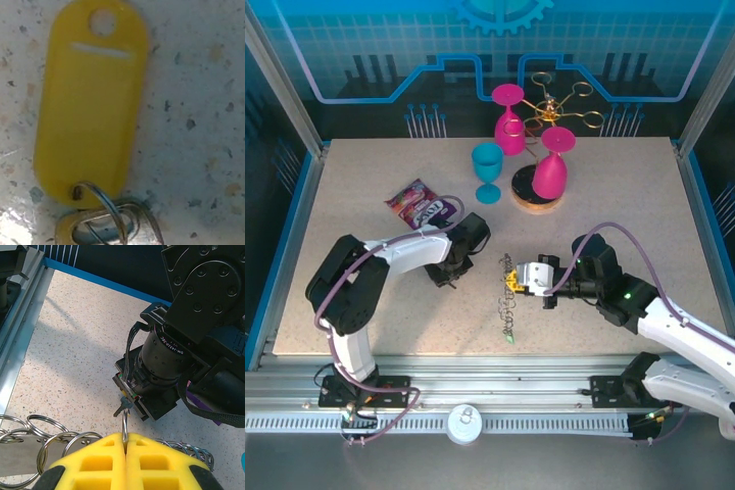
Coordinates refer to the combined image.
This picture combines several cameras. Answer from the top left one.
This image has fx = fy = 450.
Q1. From this vantage point, how far off is point (121, 122)?
[a] 15.9 cm [b] 10.0 cm
A1. [b]

Q2. Guess how far the yellow tag at (92, 97) is from the lens.
[a] 9.9 cm [b] 19.3 cm
A2. [a]

Q3. Need depth of point (173, 243) from the camera.
[a] 5.5 cm [b] 2.8 cm [c] 10.7 cm [d] 1.5 cm
A3. [c]

Q4. What's the distance from my viewpoint to point (134, 139)?
[a] 45.3 cm [b] 27.6 cm [c] 16.9 cm [d] 10.3 cm
A4. [d]

